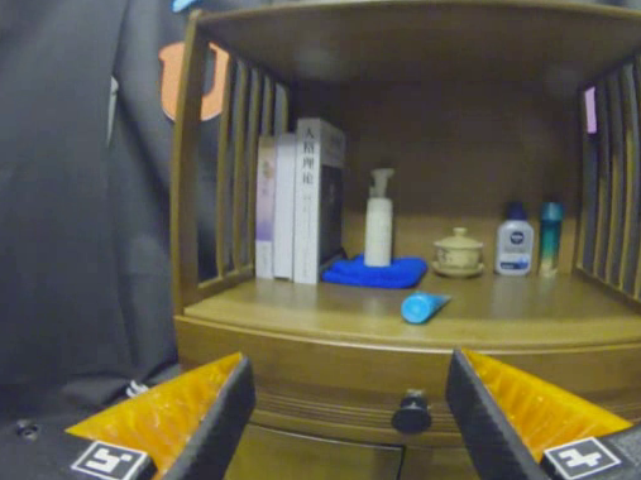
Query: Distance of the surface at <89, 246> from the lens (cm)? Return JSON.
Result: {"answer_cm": 111}
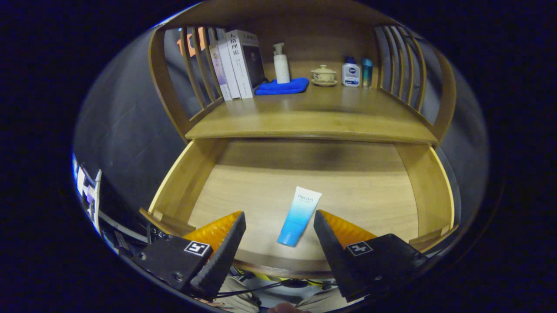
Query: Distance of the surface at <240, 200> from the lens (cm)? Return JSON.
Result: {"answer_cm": 26}
